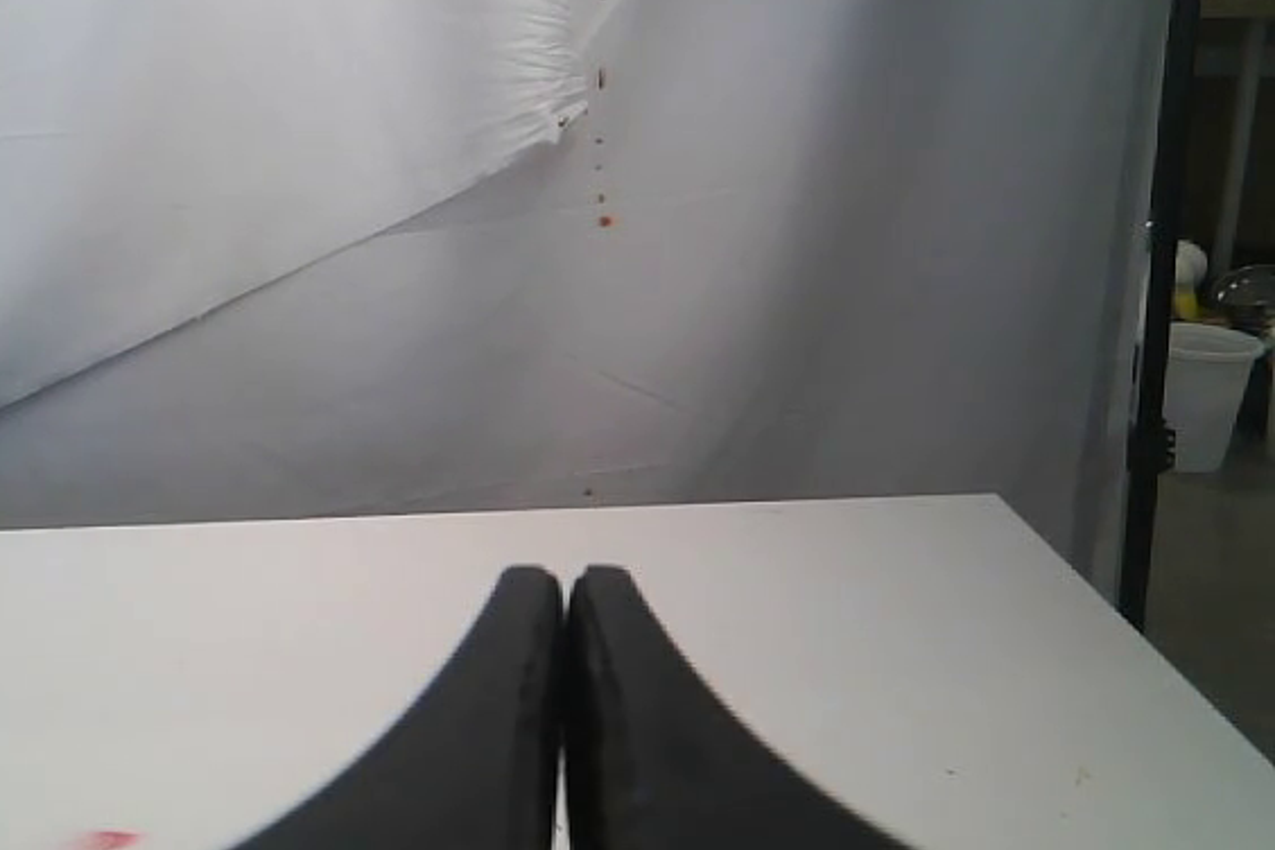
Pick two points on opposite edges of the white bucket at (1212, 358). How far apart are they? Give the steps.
Physical size ≈ 32.7 cm
Opposite edges: (1202, 471), (1218, 327)
Apparent size = √((1218 - 1202)² + (471 - 327)²) = 145 px
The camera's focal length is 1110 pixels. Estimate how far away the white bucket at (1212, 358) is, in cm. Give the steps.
Depth = focal length · physical size / apparent size = 1110 · 32.7 / 145 = 250.3 cm
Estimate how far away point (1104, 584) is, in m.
1.044
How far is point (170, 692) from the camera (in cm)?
52.7
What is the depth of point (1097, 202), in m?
0.956
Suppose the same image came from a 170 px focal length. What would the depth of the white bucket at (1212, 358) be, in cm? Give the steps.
Depth = focal length · physical size / apparent size = 170 · 32.7 / 145 = 38.3 cm
